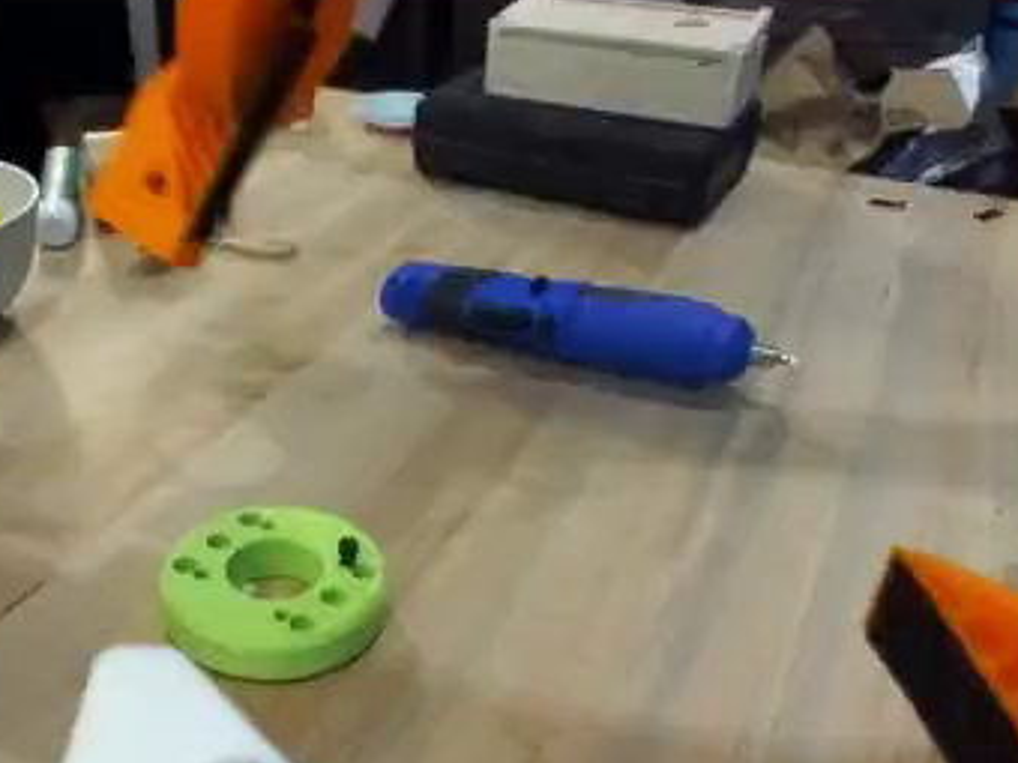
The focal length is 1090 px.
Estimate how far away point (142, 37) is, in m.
2.584
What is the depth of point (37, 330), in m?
0.629
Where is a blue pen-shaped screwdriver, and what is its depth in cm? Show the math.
Pixel: (564, 321)
Endpoints: (378, 287), (791, 362)
Size in the image = √((791 − 378)² + (362 − 287)²) = 420 px
Physical size ≈ 23.4 cm
Depth = focal length × physical size / size in the image = 1090 × 23.4 / 420 = 60.7 cm
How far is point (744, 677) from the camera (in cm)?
40.8
